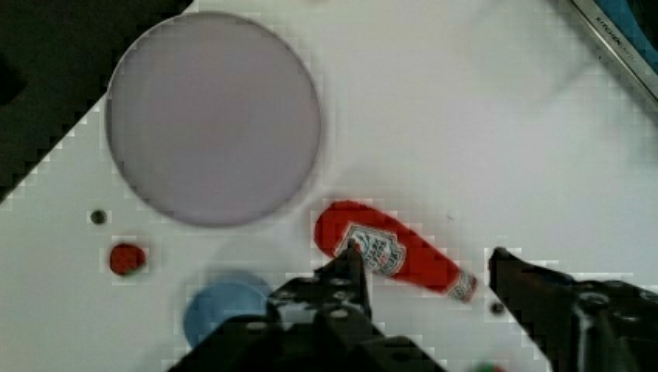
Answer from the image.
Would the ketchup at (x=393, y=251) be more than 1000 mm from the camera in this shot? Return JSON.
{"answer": false}
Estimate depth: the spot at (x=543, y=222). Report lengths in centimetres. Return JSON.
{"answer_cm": 56.9}
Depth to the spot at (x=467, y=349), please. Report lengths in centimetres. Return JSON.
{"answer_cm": 56.0}
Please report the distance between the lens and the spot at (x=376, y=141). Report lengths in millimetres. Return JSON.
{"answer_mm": 570}
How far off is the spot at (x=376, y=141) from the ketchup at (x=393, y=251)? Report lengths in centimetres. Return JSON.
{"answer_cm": 13.1}
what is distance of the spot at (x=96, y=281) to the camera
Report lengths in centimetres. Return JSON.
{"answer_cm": 55.1}
